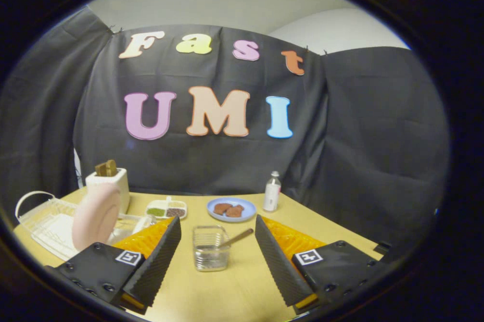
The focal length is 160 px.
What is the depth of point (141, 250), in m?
0.074
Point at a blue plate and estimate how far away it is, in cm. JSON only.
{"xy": [248, 213], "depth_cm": 58.1}
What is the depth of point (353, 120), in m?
0.776
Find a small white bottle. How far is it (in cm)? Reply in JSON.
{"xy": [272, 189], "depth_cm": 62.1}
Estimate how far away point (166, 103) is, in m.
0.816
